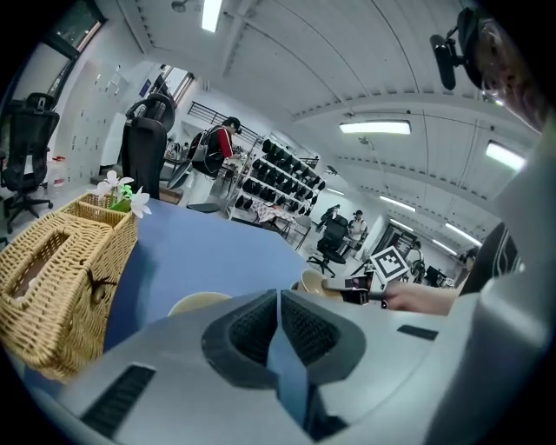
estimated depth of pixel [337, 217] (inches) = 102
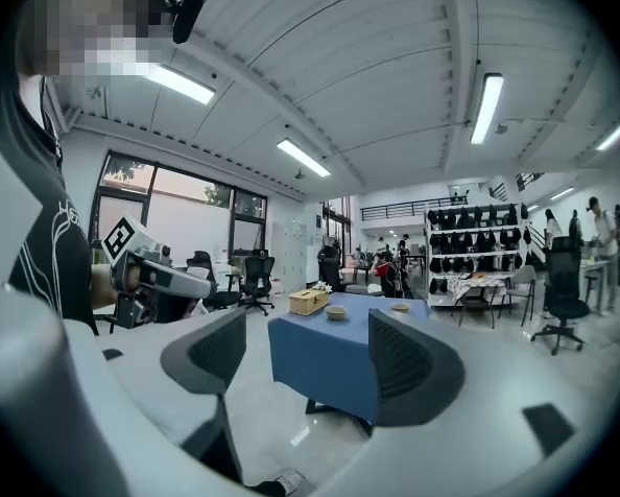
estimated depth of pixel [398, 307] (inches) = 32
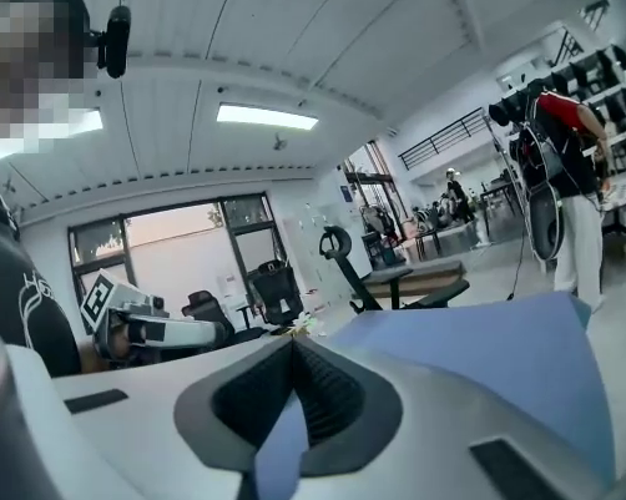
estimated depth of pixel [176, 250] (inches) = 106
